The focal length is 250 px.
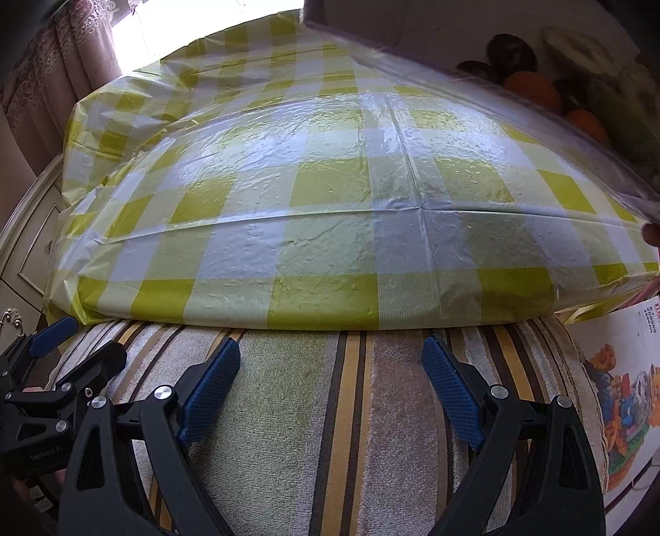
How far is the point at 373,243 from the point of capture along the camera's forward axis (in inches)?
5.65

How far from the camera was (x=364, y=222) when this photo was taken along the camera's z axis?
153 mm

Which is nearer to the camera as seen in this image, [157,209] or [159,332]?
[159,332]

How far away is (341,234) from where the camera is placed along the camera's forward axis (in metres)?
0.15

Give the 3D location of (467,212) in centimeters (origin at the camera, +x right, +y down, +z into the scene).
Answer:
(9.0, -4.1, 14.8)

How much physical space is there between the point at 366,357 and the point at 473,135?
0.794 feet

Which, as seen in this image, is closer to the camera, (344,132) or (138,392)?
(138,392)

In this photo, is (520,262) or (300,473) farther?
(520,262)

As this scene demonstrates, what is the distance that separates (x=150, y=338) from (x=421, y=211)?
19.2 centimetres

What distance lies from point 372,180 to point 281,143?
11.0 cm

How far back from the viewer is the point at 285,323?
0.410 ft

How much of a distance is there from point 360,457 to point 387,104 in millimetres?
329

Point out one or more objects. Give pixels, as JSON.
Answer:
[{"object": "film-wrapped purple box", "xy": [474, 103]}]

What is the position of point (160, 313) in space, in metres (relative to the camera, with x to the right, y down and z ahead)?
(-0.112, 0.026, 0.138)

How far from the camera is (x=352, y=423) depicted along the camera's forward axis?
3.39 inches

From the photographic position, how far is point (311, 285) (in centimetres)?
13.4

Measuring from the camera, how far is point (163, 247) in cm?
17.0

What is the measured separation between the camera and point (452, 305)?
11.8cm
